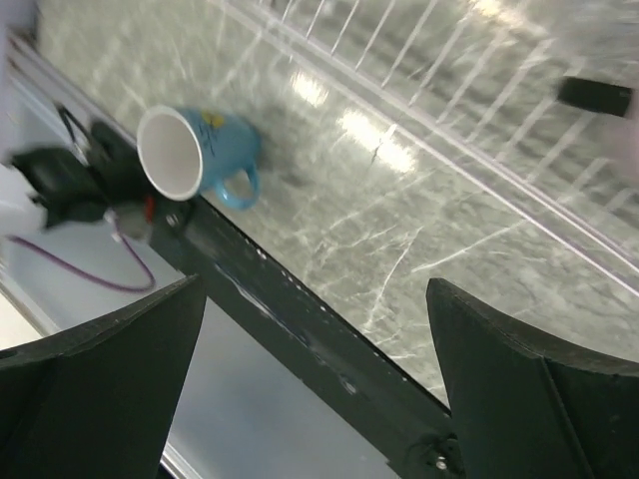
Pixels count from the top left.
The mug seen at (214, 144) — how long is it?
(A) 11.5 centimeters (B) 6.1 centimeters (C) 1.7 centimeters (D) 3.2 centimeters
A
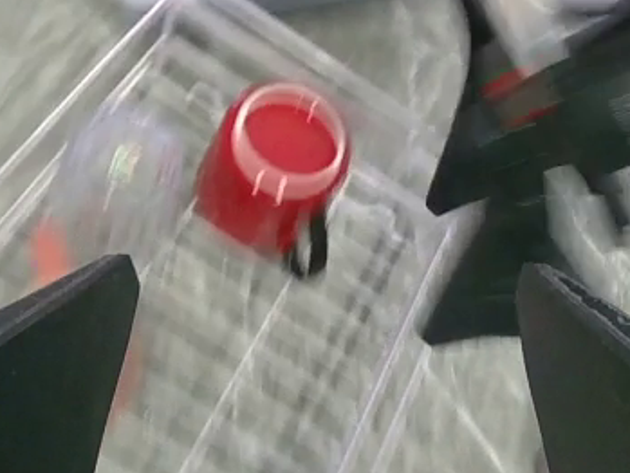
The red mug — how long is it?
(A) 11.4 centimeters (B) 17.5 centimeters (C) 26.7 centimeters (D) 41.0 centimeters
A
